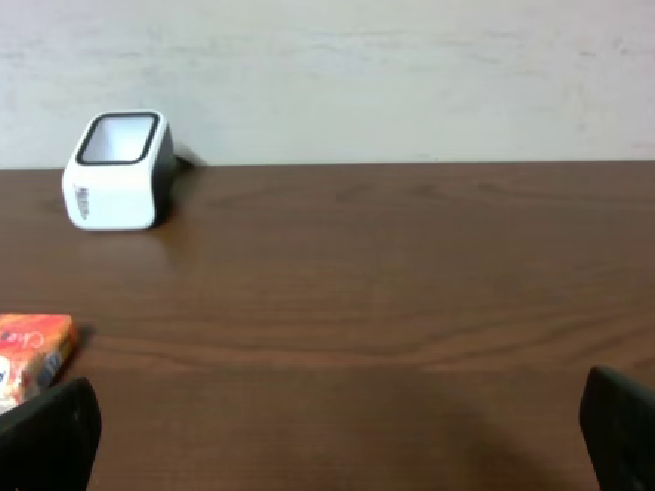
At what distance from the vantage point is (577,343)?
1.088 feet

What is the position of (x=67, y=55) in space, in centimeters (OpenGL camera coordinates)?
(-30.0, 21.9, -55.1)

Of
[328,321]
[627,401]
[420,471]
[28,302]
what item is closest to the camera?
[627,401]

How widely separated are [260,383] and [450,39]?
0.427 meters

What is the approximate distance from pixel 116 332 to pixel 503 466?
0.278m

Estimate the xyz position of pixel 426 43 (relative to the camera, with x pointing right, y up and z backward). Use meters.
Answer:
(0.111, 0.226, -0.534)

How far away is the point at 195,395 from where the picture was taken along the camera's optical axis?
30.5 cm

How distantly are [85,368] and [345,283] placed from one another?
0.201 meters

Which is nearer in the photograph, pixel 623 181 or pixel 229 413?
pixel 229 413

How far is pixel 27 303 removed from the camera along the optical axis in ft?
1.280

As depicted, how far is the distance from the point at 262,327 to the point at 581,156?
18.63 inches

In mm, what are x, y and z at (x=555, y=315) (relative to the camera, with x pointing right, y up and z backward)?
(170, -52, -356)

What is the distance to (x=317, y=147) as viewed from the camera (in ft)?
1.974

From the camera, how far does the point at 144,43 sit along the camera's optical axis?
21.32 inches

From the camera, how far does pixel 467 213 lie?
0.493 m

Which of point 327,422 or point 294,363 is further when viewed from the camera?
point 294,363

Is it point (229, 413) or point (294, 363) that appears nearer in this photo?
point (229, 413)

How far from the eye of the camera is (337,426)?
0.926 ft

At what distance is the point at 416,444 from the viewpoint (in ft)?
0.885

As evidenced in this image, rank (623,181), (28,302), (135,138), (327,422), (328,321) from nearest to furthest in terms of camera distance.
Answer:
1. (327,422)
2. (328,321)
3. (28,302)
4. (135,138)
5. (623,181)

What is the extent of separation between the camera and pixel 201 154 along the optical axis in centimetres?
61.2

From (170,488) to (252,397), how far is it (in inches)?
2.73

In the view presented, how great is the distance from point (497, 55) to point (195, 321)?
0.435 meters
